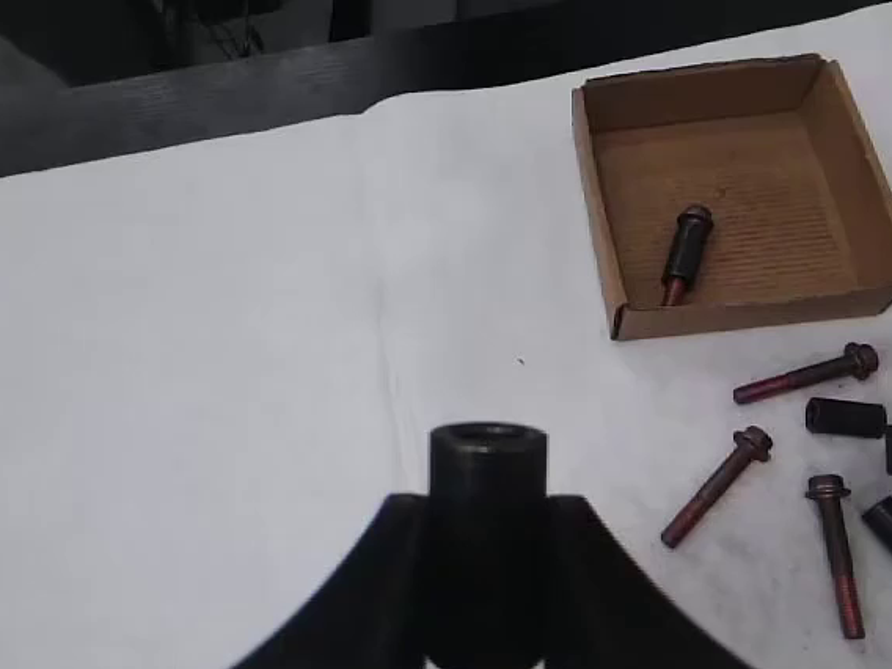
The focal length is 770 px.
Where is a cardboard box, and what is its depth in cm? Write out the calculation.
Location: (757, 316)
Edge pixels: (587, 213), (887, 178)
Size in pixels = sqrt((887 - 587)^2 + (213 - 178)^2) = 302 px
True size: about 15.9 cm
Distance = focal length * true size / size in pixels = 770 * 15.9 / 302 = 40.5 cm
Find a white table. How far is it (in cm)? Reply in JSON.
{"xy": [208, 316], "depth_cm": 44.4}
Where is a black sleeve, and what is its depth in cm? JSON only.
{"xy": [489, 471], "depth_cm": 10.6}
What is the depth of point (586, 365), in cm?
41.9
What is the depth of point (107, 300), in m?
0.452
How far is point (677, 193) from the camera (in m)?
0.464
